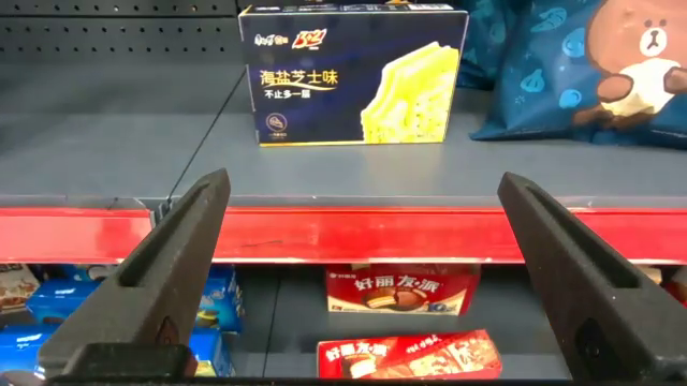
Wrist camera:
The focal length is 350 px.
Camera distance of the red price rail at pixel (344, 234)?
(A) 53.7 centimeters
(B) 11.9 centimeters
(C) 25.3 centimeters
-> (C)
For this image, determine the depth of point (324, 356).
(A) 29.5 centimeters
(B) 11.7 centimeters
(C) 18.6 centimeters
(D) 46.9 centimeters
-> (D)
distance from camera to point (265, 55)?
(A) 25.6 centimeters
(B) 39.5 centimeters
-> (A)
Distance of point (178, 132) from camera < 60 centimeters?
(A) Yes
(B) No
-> (A)
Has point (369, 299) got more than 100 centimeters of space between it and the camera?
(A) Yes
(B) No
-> (B)
